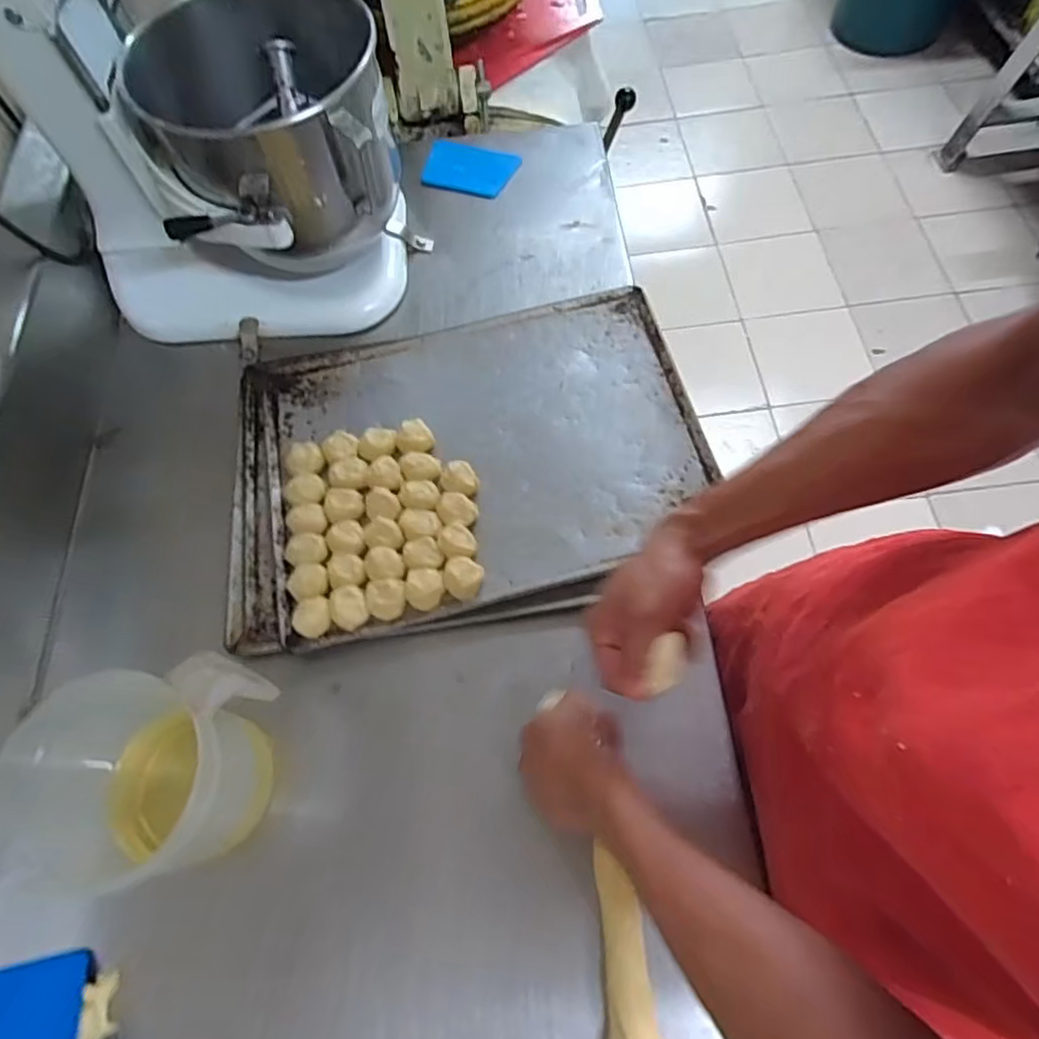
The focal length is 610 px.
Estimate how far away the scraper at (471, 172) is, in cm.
85.0
